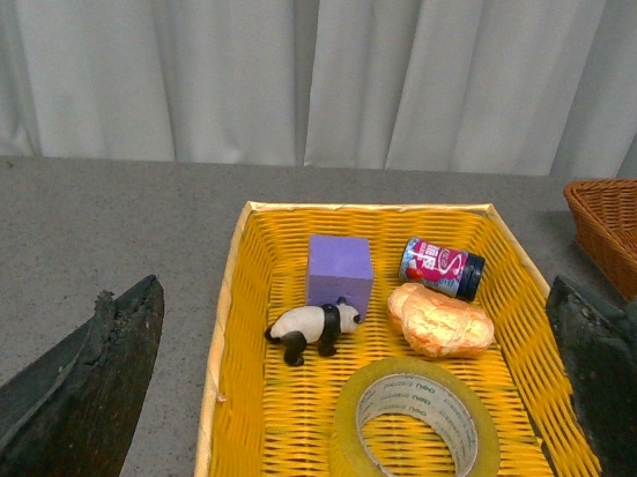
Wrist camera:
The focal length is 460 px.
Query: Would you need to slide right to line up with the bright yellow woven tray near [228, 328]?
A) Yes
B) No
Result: B
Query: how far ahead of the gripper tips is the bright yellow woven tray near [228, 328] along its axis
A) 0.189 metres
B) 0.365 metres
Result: A
